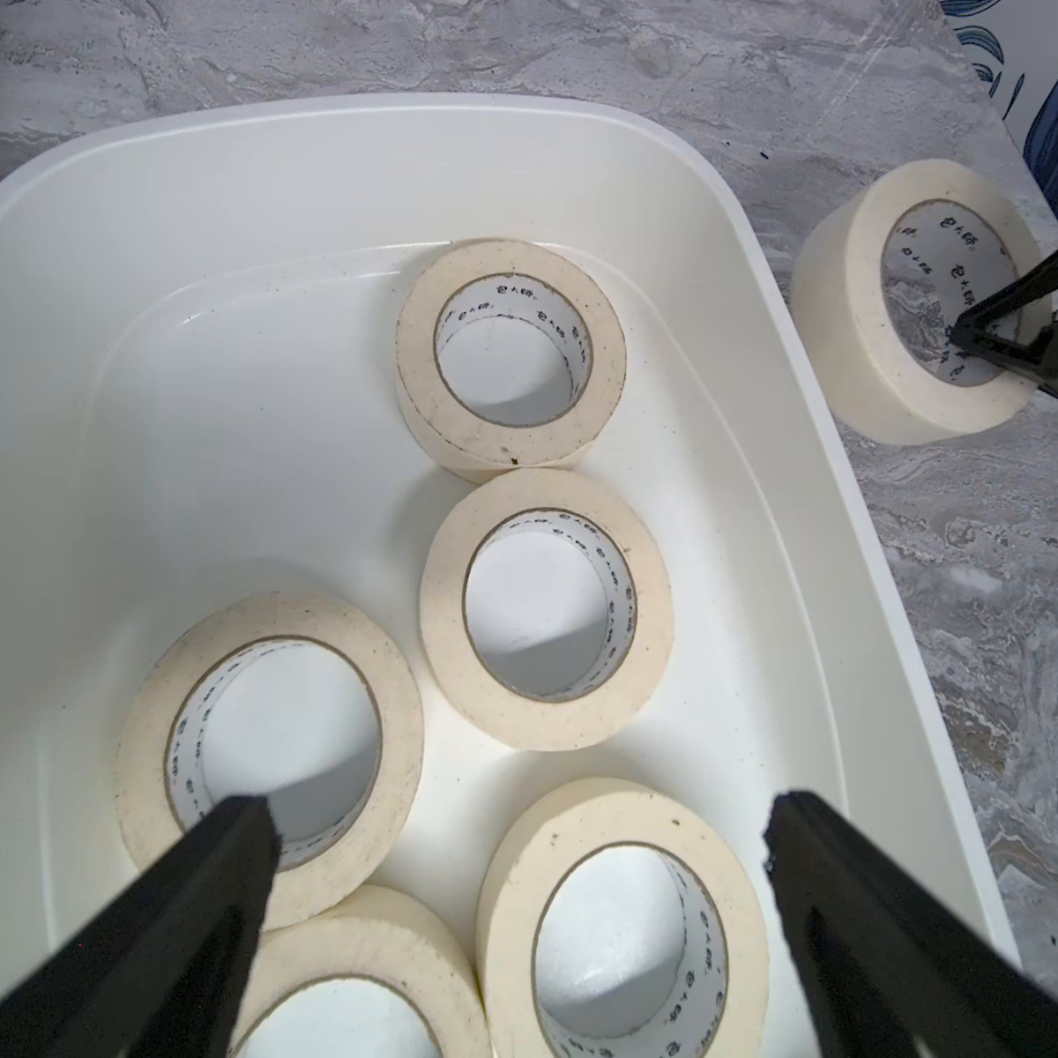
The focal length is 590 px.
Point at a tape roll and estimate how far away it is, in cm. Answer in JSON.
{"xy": [925, 244], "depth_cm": 33.0}
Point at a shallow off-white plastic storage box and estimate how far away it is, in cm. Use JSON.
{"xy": [173, 457], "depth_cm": 28.8}
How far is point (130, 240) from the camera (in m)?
0.263
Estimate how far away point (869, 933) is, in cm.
7.8
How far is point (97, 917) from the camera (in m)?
0.073
